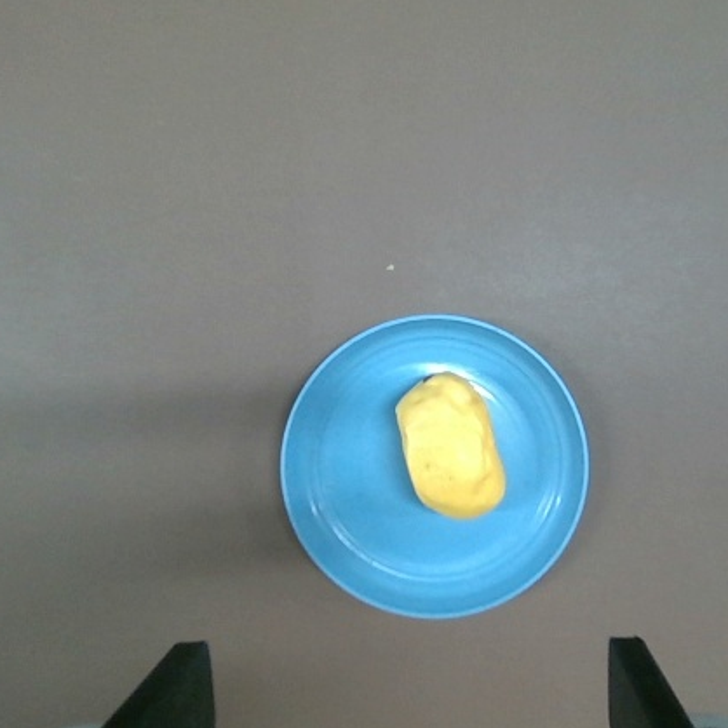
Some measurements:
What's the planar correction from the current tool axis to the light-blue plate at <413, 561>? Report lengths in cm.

Move 1.5cm left and 7.8cm down.

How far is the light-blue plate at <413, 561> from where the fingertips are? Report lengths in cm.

It measures 29.4cm.

